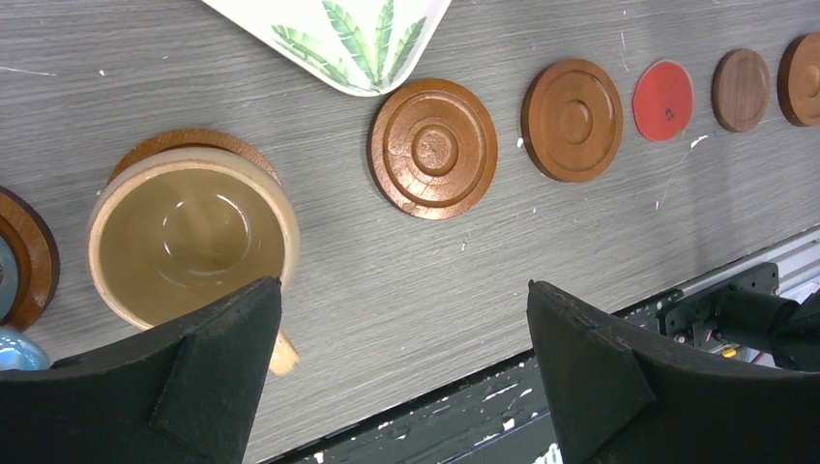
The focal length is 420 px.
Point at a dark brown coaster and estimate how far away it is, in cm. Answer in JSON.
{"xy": [742, 84], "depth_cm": 45.8}
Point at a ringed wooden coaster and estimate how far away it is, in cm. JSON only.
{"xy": [571, 111], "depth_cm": 37.7}
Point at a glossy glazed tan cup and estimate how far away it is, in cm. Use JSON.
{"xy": [194, 229], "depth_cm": 26.5}
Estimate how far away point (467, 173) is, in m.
0.340
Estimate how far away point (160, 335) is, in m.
0.088
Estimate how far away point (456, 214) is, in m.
0.339
